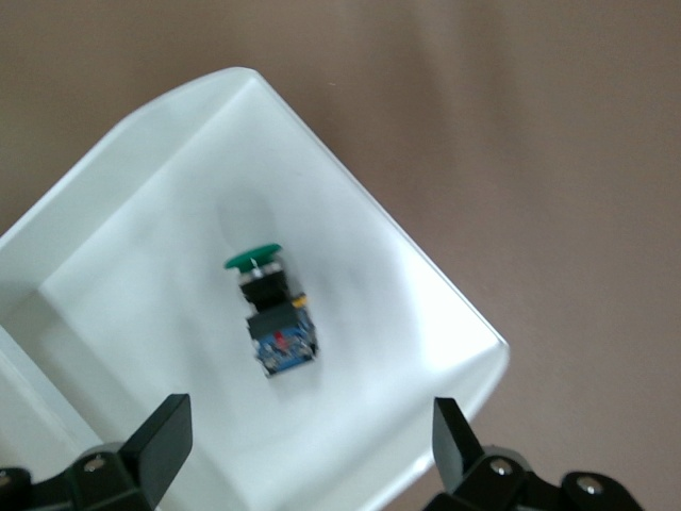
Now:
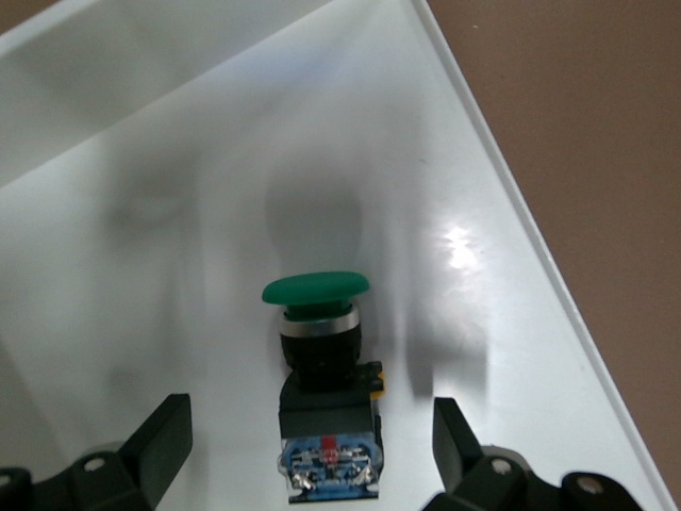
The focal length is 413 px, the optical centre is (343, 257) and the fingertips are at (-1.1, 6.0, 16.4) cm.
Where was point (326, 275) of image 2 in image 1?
[257, 250]
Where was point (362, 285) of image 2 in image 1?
[276, 248]
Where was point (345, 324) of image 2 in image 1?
[272, 271]
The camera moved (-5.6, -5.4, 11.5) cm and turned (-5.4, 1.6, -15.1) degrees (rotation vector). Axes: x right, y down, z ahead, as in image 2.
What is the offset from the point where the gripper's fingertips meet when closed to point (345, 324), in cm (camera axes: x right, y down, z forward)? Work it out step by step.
In image 1: (272, 271)
Lens distortion: small
With the camera's turn undone = (272, 271) rotated by (5.4, -1.6, 15.1) degrees = (264, 212)
Shift in y = 212 - 324 = -112 px
Pixels from centre = 212 - 257 = -45 px
Depth = (focal length * move down - pixels from centre * move ahead) / shift = (413 * (-5.4) - (-45) * 11.5) / (-112) = (-2230.2 - (-517.5)) / (-112) = -1712.7 / (-112) = 15.3 cm
Right of the camera = (x - centre x) * depth / focal length = (345 - 343) * 15.3 / 413 = 0.1 cm
Down from the camera = (y - centre y) * depth / focal length = (324 - 257) * 15.3 / 413 = 2.5 cm
Offset = (right, down, depth) - fingertips = (0.1, 2.5, 15.3) - (-1.1, 6.0, 16.4) = (1.2, -3.5, -1.1) cm
Between the fingers? no
